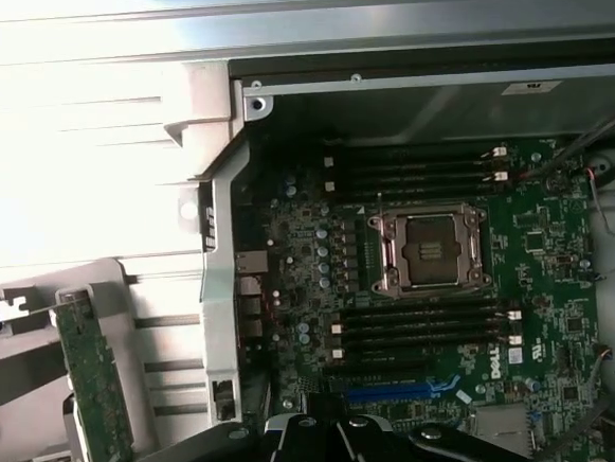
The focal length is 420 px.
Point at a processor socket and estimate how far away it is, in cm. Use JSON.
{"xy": [431, 253], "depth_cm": 35.2}
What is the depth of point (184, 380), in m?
0.369
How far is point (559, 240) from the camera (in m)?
0.356
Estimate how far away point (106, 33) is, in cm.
36.9
